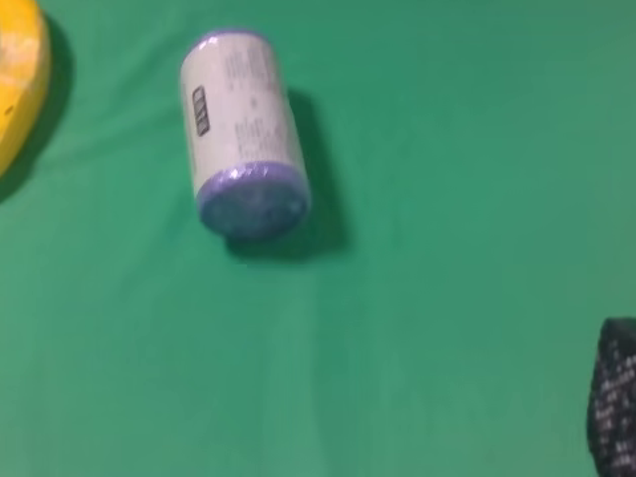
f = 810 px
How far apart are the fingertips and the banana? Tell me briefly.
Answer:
Distance is 401 millimetres.
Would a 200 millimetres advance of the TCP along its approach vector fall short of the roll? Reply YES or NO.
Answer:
YES
